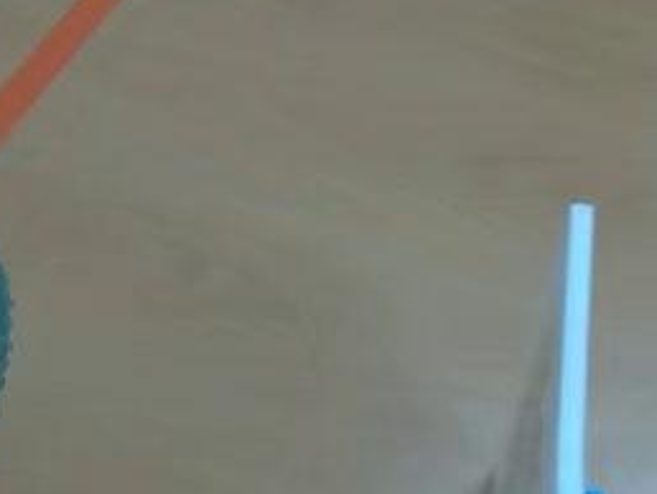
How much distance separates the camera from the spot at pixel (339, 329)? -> About 0.415 metres
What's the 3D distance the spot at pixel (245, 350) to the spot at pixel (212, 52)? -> About 0.180 metres
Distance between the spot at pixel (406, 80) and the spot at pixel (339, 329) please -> About 0.155 metres
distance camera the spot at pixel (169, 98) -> About 0.500 metres
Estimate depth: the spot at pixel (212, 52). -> About 0.520 metres
